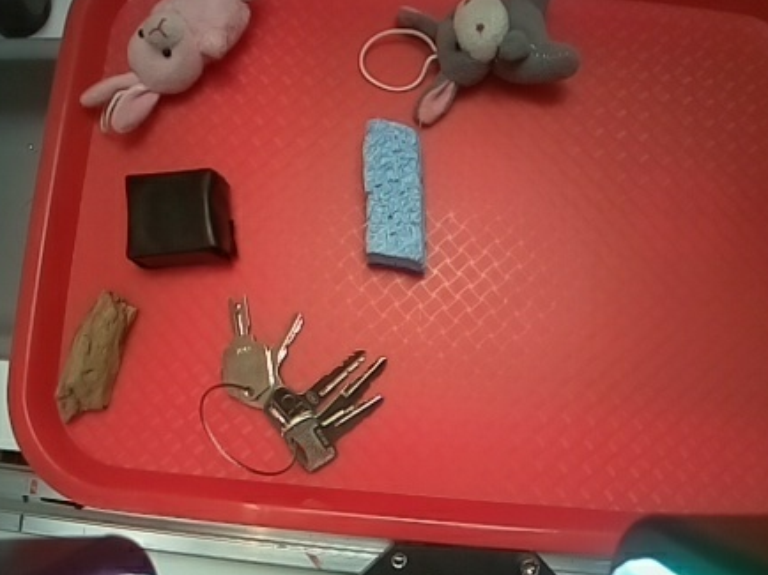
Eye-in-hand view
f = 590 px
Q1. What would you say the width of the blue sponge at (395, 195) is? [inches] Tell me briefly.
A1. Around 1.2 in, I'd say.

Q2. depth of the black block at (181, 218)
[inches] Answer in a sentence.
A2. The camera is 11.6 in from the black block at (181, 218).

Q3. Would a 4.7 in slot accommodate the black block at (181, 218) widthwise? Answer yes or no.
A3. Yes

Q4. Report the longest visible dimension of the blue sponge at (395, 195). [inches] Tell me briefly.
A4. 2.9 in end to end.

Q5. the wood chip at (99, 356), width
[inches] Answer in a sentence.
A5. That'd be about 1.1 in.

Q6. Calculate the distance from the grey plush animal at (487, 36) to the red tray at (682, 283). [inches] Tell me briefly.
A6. Just about 6.4 in.

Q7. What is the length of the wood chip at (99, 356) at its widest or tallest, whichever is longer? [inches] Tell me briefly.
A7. About 2.7 in, I think.

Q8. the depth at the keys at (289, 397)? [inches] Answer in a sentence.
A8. I'd say 11.8 in.

